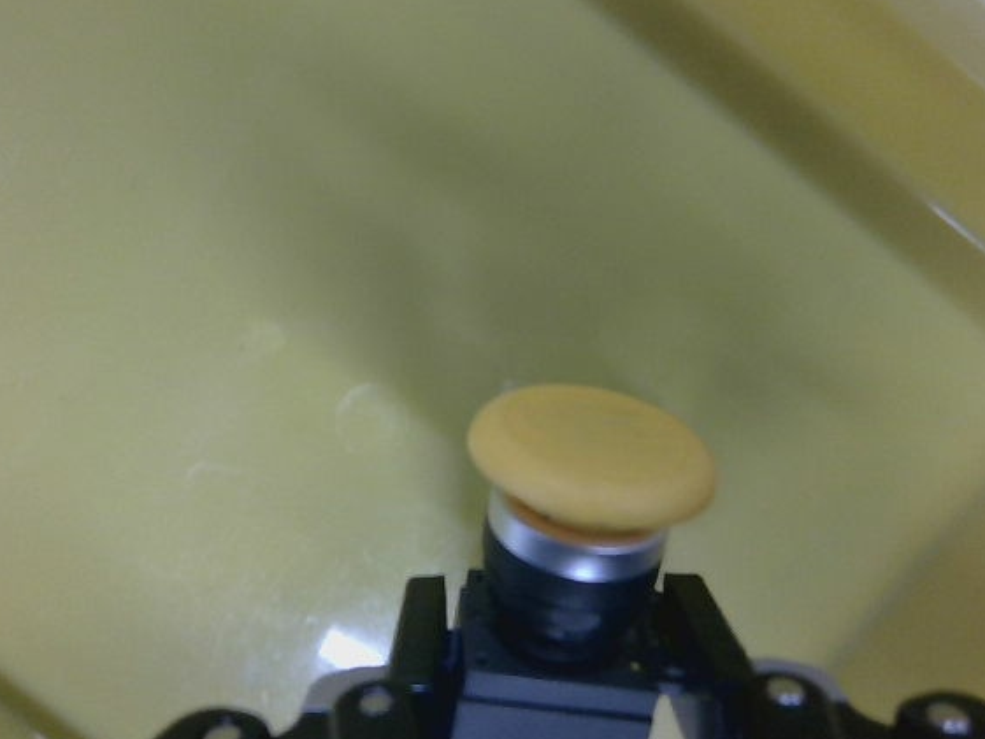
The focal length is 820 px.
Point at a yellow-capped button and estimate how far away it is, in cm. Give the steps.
Position in the image: (597, 460)
Edge pixels: (472, 426), (712, 492)
Apparent size = sqrt((712 - 472)^2 + (492 - 426)^2) = 249 px
True size: about 4.0 cm
Depth = focal length * true size / apparent size = 820 * 4.0 / 249 = 13.2 cm
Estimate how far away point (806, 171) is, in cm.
17.0
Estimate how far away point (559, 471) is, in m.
0.12
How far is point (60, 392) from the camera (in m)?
0.18
